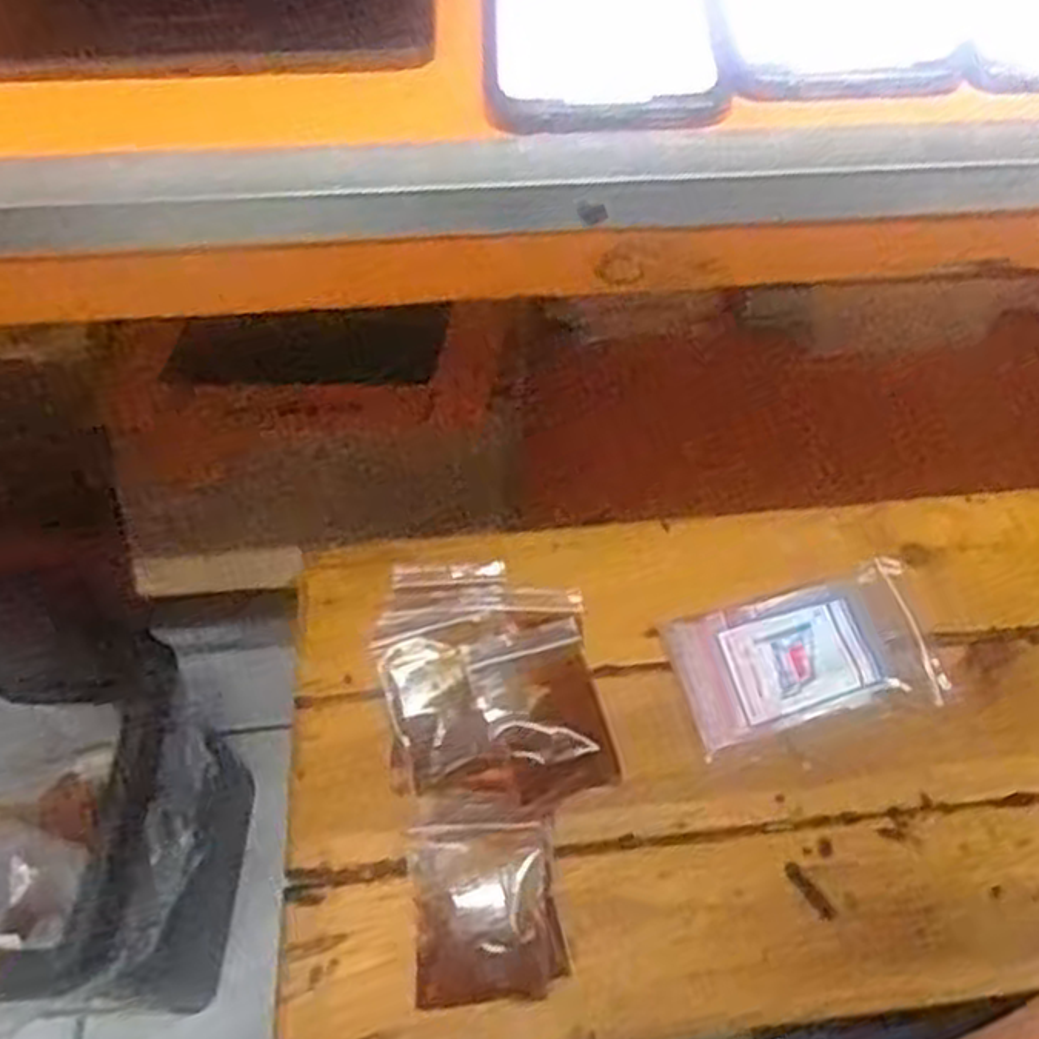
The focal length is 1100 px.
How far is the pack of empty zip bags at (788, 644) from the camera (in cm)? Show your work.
Edge pixels: (685, 701), (921, 629)
Physical size ≈ 14.5 cm
Apparent size = √((921 − 685)² + (701 − 629)²) = 247 px
Distance = focal length × physical size / apparent size = 1100 × 14.5 / 247 = 64.6 cm
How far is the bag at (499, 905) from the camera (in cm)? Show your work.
Edge pixels: (488, 825), (488, 1002)
Physical size ≈ 9.2 cm
Apparent size = 1002 − 825 = 177 px
Distance = focal length × physical size / apparent size = 1100 × 9.2 / 177 = 57.2 cm
